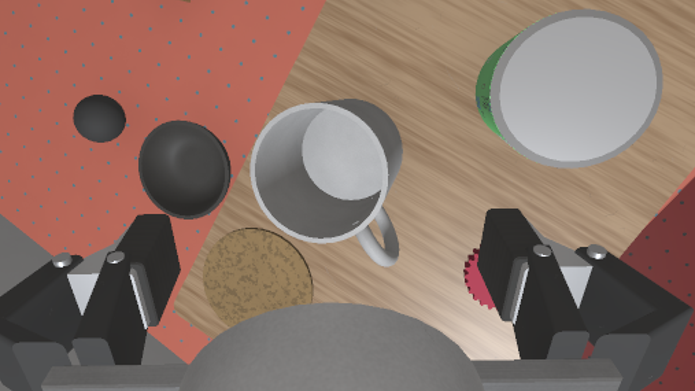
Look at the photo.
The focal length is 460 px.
| depth to the can at 572,88 (cm) | 21.8 |
| real distance the coaster at 255,275 to the ball at 99,118 (cm) | 18.0 |
| which nearer the coaster at 255,275 vs the point at 653,63 | point at 653,63 |
